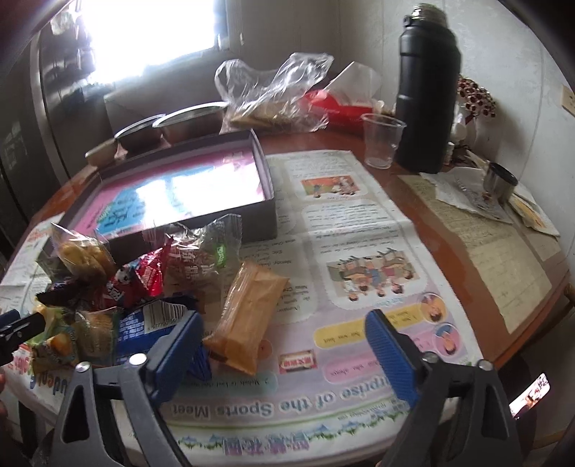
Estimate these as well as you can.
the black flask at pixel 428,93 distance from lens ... 19.9 cm.
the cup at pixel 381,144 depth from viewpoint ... 26.7 cm.
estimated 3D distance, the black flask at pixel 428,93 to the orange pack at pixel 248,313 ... 34.7 cm.
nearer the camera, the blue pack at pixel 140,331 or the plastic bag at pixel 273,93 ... The blue pack.
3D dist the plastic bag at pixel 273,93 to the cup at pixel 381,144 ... 19.6 cm.
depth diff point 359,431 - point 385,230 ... -10.5 cm.
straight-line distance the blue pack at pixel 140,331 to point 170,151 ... 30.9 cm.
